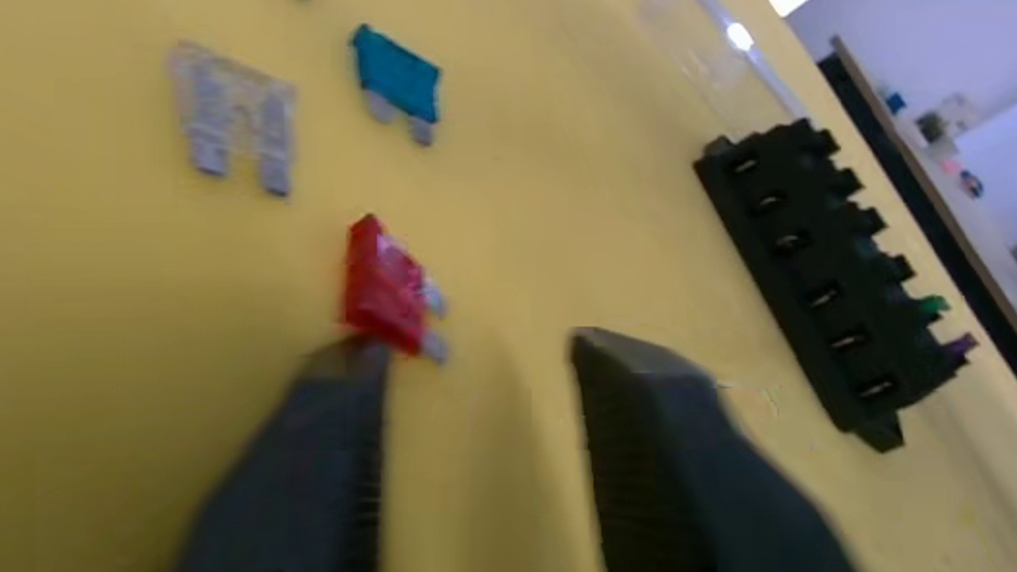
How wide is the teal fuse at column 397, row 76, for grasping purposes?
1.9 cm
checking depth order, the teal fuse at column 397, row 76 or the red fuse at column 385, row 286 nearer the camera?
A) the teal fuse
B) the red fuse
B
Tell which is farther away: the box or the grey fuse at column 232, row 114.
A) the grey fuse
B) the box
B
